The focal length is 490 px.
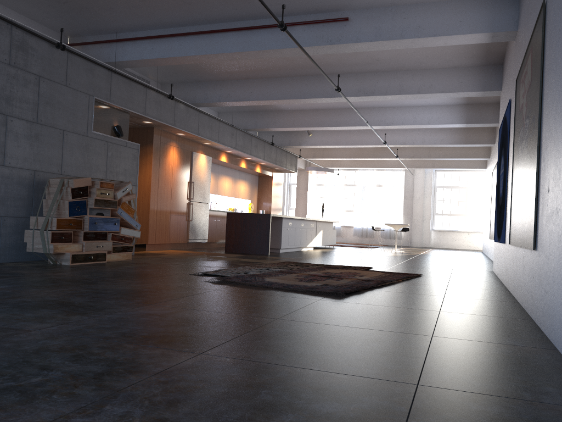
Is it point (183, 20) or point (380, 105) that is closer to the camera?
point (183, 20)

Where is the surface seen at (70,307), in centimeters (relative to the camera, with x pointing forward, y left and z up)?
(362, 172, -64)

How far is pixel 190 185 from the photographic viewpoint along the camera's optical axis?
12125 millimetres

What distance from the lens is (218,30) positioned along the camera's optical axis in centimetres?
789

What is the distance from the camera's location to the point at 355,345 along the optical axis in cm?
287

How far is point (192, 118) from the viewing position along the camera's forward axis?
36.8 feet

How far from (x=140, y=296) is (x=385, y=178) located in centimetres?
2100

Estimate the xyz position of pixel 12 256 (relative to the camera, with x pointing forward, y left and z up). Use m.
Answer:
(6.85, 4.08, -0.50)

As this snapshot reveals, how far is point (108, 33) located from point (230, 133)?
474 cm

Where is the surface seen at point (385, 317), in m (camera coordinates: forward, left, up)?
(3.85, -0.66, -0.76)

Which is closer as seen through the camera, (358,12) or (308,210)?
(358,12)

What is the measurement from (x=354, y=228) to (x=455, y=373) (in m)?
22.1

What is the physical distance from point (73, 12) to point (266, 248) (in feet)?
19.8

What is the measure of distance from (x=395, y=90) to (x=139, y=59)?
16.3ft

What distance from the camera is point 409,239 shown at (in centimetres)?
2378

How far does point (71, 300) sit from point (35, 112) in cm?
437

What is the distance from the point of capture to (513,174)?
6.07 m

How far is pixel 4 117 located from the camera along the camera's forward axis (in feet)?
21.8

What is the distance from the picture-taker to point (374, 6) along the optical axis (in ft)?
23.5

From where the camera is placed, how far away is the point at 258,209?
57.2 ft

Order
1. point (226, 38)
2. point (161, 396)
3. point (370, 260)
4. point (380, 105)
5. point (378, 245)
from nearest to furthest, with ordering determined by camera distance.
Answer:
1. point (161, 396)
2. point (226, 38)
3. point (370, 260)
4. point (380, 105)
5. point (378, 245)

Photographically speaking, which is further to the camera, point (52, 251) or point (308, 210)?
point (308, 210)

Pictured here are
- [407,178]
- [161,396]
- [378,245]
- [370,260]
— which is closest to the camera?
[161,396]
